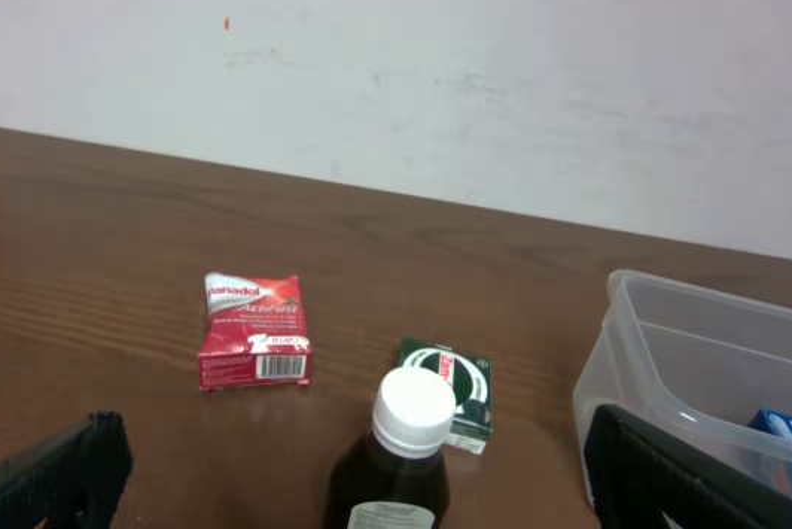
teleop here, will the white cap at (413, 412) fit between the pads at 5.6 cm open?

Yes.

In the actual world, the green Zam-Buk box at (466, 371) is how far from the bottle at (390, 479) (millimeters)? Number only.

145

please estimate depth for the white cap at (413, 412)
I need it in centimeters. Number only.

17.4

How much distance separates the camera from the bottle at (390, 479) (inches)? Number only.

7.3

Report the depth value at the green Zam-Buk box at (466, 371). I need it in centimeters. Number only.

31.6

